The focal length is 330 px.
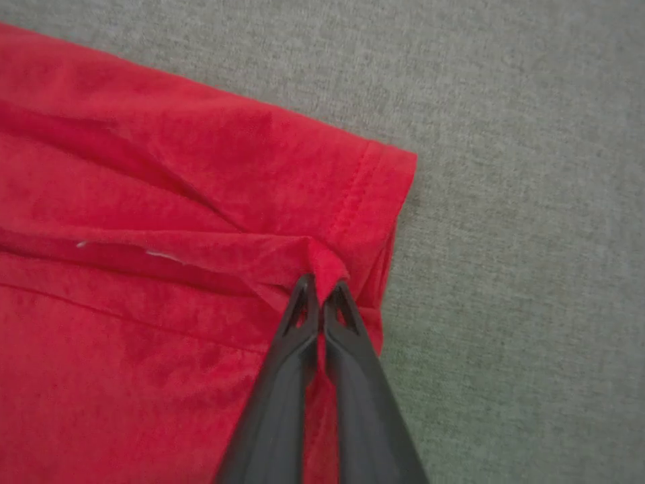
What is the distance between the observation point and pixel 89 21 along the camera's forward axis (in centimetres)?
11.6

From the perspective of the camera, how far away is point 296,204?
0.352ft

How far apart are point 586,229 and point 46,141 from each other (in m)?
0.20

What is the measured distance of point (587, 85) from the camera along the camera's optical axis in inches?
5.51

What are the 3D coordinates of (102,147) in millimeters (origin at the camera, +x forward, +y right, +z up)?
(105, -71, 30)

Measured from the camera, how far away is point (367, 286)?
0.11 meters

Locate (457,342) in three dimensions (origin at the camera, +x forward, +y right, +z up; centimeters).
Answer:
(11.4, 4.6, -3.4)

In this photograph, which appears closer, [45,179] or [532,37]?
[45,179]

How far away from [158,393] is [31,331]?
43 mm

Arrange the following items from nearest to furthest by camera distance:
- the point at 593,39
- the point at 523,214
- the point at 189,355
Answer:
the point at 189,355 → the point at 523,214 → the point at 593,39

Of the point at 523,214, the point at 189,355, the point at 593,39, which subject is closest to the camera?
the point at 189,355

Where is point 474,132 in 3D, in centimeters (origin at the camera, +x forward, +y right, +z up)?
(12.7, 5.8, 4.2)

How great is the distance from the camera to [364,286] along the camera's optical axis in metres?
0.11

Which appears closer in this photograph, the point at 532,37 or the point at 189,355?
the point at 189,355

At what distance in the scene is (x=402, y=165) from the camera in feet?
0.36

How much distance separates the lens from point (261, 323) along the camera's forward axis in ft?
0.34

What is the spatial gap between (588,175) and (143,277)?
16.9 cm

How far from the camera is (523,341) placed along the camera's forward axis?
0.12 meters

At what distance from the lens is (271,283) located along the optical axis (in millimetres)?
106

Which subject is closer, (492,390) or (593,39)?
(492,390)

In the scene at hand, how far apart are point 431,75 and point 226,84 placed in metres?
0.08

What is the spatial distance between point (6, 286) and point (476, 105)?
174mm

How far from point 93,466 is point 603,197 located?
0.658 ft
